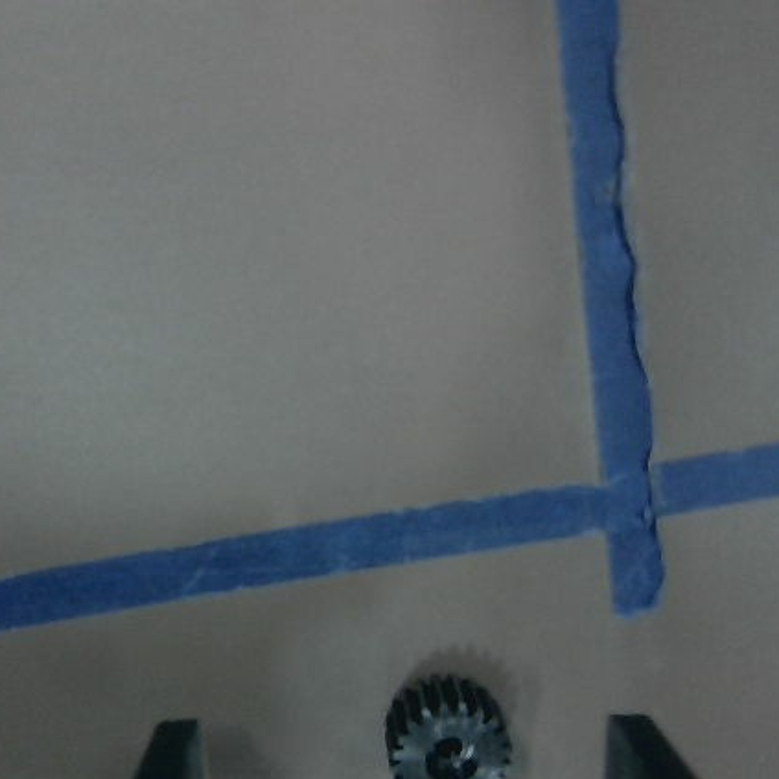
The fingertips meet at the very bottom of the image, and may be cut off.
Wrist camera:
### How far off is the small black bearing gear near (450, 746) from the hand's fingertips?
10 millimeters

